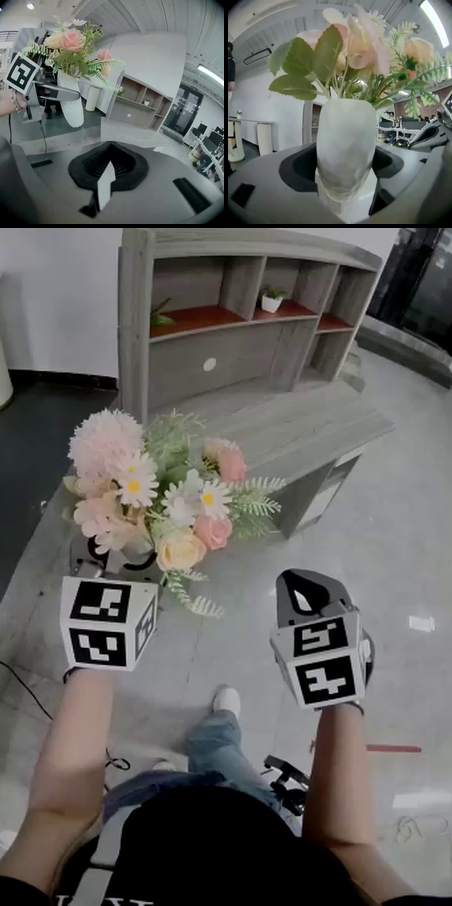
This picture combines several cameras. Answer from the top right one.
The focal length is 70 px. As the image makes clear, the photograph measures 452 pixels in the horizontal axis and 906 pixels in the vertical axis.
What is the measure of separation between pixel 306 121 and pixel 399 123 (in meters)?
3.151

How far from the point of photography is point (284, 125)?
502 mm

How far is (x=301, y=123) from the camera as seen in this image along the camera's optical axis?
2.080 feet

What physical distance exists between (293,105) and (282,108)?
11.7 cm

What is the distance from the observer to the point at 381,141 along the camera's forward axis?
292.2cm

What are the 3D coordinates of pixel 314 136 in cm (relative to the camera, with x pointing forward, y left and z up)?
(70.9, 29.9, -27.9)

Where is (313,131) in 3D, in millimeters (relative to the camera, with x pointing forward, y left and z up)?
(707, 306, -221)

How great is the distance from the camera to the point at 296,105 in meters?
0.606

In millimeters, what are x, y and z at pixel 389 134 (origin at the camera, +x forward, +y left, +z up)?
(2750, -2457, -1140)

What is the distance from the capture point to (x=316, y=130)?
2.449 ft

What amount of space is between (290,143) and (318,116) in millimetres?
424

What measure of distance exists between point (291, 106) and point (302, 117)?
0.152 m

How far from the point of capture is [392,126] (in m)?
2.310

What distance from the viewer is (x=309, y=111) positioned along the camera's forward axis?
572 millimetres

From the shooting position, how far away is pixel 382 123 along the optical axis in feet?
9.521

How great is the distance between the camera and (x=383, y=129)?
110.16 inches
